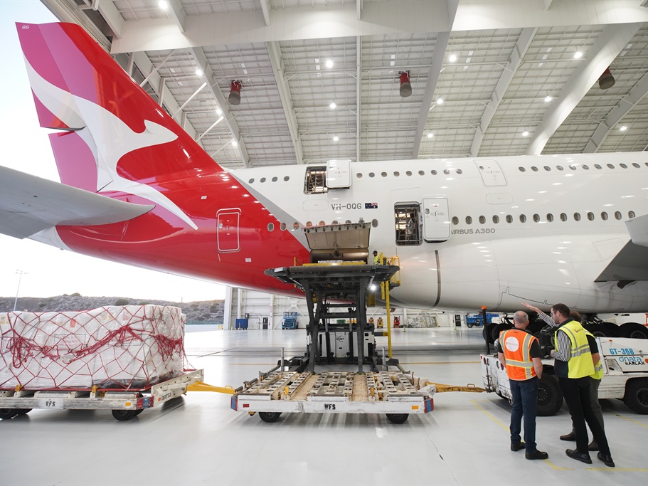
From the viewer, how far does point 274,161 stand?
24.0 m

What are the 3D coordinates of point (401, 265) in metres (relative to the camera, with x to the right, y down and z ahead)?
(2.00, 0.57, 8.90)

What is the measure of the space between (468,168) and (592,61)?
41.1 feet

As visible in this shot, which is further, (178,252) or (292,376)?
(178,252)

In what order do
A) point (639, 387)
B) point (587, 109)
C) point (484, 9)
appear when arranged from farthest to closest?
point (587, 109) → point (484, 9) → point (639, 387)

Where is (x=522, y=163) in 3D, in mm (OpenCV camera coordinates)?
(5521, -2214, 9575)

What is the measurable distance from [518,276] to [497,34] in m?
12.6

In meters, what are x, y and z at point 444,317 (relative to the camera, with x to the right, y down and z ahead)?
(11.79, 7.31, 33.83)

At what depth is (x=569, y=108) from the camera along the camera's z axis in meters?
17.9

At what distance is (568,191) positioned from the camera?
8.95 m

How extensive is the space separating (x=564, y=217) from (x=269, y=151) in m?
18.1

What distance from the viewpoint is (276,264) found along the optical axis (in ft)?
29.4

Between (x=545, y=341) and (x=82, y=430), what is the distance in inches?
293

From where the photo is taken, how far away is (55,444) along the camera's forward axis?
12.4 ft

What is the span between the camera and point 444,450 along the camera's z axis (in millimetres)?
3384

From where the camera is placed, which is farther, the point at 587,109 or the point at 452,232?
the point at 587,109

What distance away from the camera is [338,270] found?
19.3ft

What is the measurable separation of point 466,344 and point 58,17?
18983mm

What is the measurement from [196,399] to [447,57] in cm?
1749

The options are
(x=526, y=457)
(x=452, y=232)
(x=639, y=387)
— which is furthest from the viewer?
(x=452, y=232)

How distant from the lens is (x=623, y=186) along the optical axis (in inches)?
353

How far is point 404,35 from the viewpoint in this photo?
15567mm

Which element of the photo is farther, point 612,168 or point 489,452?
point 612,168
